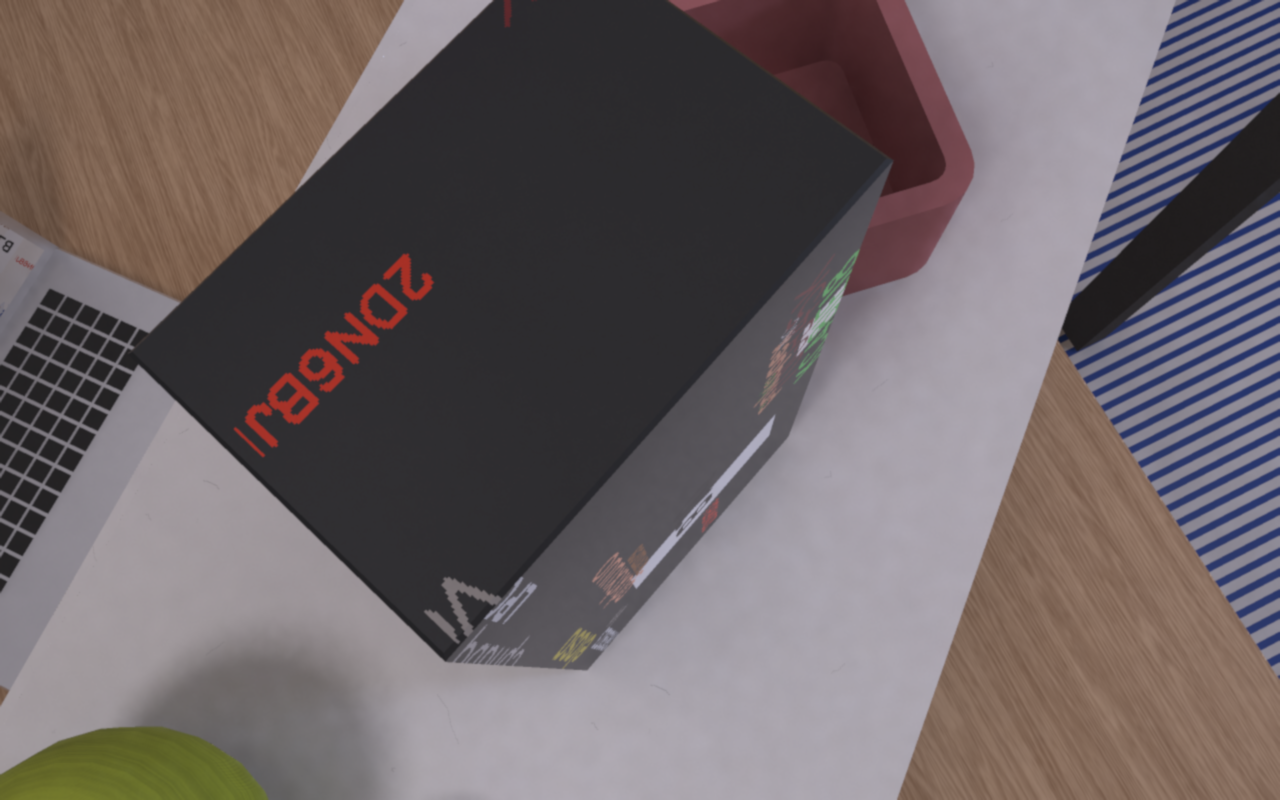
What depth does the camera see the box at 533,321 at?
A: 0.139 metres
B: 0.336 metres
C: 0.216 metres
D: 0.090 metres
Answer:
A
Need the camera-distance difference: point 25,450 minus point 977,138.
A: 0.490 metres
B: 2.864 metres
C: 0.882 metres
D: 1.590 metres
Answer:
A
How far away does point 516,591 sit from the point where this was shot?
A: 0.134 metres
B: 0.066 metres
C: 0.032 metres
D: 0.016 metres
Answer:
A
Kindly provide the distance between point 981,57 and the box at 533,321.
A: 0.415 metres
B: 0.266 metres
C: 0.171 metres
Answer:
B
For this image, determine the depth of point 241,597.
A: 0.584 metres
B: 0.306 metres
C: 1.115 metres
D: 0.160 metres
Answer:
B
